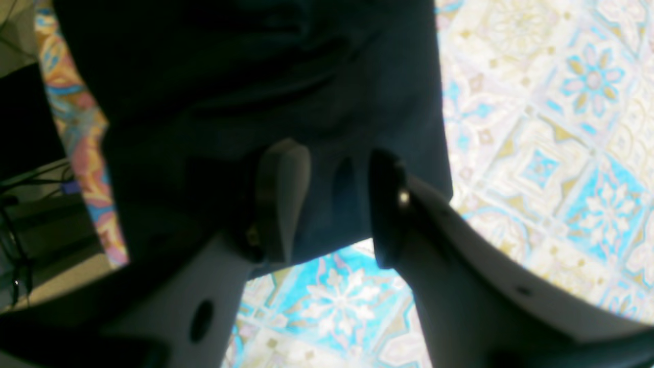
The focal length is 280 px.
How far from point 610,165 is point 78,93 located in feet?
1.42

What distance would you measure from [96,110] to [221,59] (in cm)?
9.3

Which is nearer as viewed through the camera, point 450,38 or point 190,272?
point 190,272

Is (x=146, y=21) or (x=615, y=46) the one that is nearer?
(x=146, y=21)

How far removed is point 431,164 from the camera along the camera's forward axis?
0.704 ft

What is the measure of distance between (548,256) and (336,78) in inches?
9.88

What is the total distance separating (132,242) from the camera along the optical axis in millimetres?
179

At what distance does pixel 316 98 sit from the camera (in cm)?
18.3

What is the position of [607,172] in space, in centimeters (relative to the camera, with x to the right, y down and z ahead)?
(25.7, -1.1, 25.3)

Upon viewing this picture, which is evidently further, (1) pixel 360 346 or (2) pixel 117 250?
(1) pixel 360 346

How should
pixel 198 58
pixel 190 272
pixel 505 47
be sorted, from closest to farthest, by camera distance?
1. pixel 190 272
2. pixel 198 58
3. pixel 505 47

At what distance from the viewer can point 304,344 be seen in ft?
0.77

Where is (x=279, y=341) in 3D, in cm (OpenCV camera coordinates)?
(-3.9, 13.0, 23.0)

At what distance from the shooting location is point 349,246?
229mm

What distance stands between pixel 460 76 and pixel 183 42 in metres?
0.20

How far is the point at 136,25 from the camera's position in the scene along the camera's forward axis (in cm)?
17.4

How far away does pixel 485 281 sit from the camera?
0.06 m

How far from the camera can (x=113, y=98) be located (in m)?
0.17

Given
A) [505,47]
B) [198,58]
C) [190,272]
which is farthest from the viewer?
[505,47]

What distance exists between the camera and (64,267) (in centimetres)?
22.1

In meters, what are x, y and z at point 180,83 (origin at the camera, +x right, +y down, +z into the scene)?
(-0.090, -0.062, 0.170)

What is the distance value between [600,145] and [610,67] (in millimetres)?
68

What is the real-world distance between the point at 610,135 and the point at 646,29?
0.315ft
